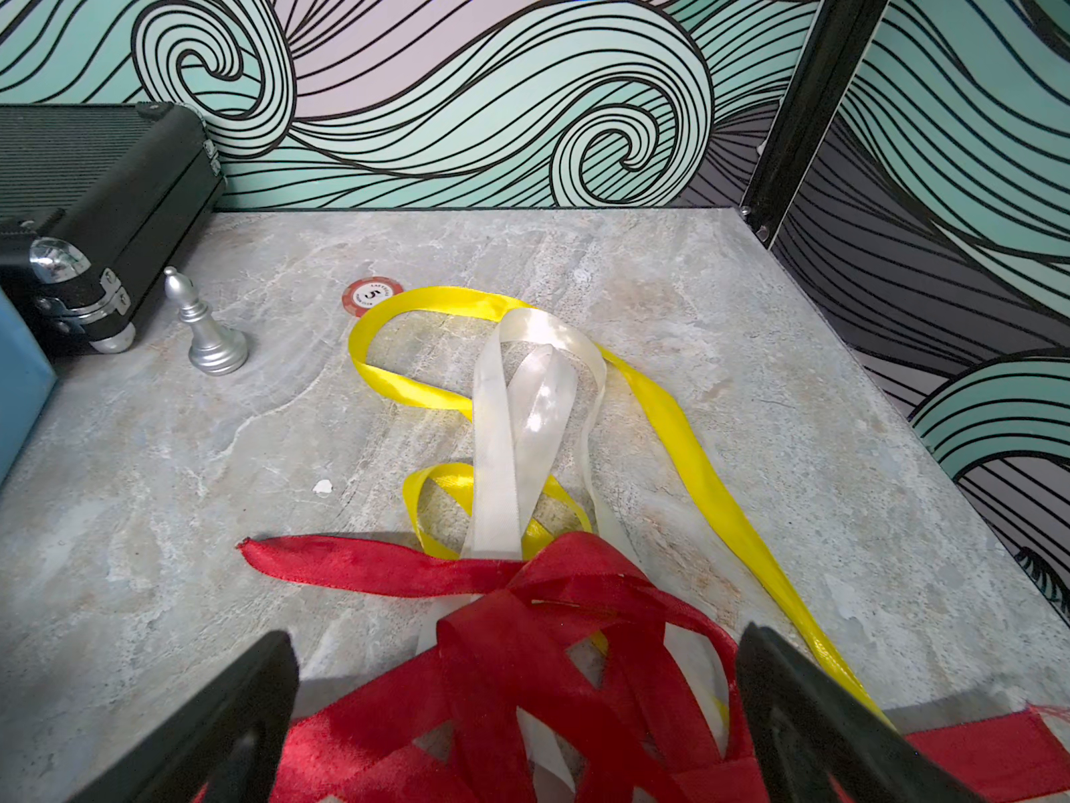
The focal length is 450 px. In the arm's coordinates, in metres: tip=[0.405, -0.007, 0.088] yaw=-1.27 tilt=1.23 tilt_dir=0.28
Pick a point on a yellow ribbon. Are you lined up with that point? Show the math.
Yellow ribbon: pixel (465, 302)
Where the gripper would land if lowered vertically: (495, 722)
Error right in the picture: about -0.025 m
Error up in the picture: about 0.222 m
Picture right, in the arm's axes = (cos(yaw), sin(yaw)) = (cos(-1.27), sin(-1.27)) = (0.296, -0.955)
Picture up, in the arm's axes = (-sin(yaw), cos(yaw)) = (0.955, 0.296)
Move = error right * picture right + error up * picture up = -0.025 * (0.296, -0.955) + 0.222 * (0.955, 0.296) = (0.205, 0.090) m
Target = tip + move = (0.405, -0.007) + (0.205, 0.090) = (0.610, 0.083) m
Distance to move = sqrt(0.205^2 + 0.090^2) = 0.224 m
Lined up (within 0.02 m)? 0.224 >= 0.02, so no
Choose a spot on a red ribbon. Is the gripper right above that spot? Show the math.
Red ribbon: pixel (497, 667)
Where the gripper would land if lowered vertically: (495, 722)
Error right in the picture: about 0.000 m
Error up in the picture: about 0.014 m
Picture right, in the arm's axes = (cos(yaw), sin(yaw)) = (cos(-1.27), sin(-1.27)) = (0.296, -0.955)
Picture up, in the arm's axes = (-sin(yaw), cos(yaw)) = (0.955, 0.296)
Move = error right * picture right + error up * picture up = 0.000 * (0.296, -0.955) + 0.014 * (0.955, 0.296) = (0.013, 0.004) m
Target = tip + move = (0.405, -0.007) + (0.013, 0.004) = (0.418, -0.003) m
Distance to move = sqrt(0.013^2 + 0.004^2) = 0.014 m
Lined up (within 0.02 m)? 0.014 < 0.02, so yes
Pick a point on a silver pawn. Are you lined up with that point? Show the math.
Silver pawn: pixel (221, 349)
Where the gripper would land if lowered vertically: (495, 722)
Error right in the picture: about -0.158 m
Error up in the picture: about 0.162 m
Picture right, in the arm's axes = (cos(yaw), sin(yaw)) = (cos(-1.27), sin(-1.27)) = (0.296, -0.955)
Picture up, in the arm's axes = (-sin(yaw), cos(yaw)) = (0.955, 0.296)
Move = error right * picture right + error up * picture up = -0.158 * (0.296, -0.955) + 0.162 * (0.955, 0.296) = (0.108, 0.199) m
Target = tip + move = (0.405, -0.007) + (0.108, 0.199) = (0.513, 0.192) m
Distance to move = sqrt(0.108^2 + 0.199^2) = 0.226 m
Lined up (within 0.02 m)? 0.226 >= 0.02, so no
